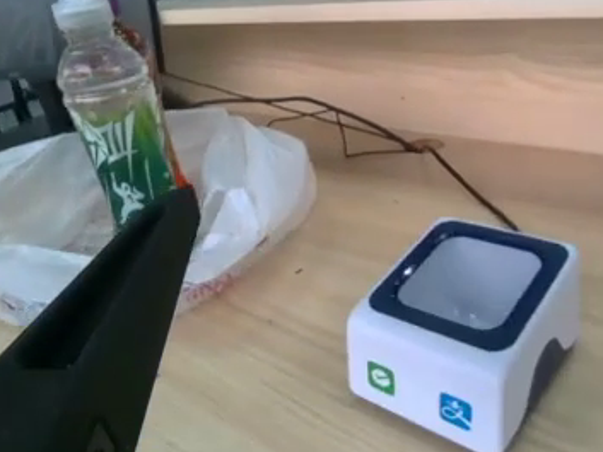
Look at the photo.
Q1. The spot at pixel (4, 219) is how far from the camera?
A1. about 0.561m

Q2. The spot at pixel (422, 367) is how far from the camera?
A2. about 0.271m

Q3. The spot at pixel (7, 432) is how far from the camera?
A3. about 0.070m

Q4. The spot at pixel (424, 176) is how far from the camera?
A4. about 0.565m

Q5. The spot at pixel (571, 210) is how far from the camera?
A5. about 0.454m

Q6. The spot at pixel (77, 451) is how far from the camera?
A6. about 0.075m

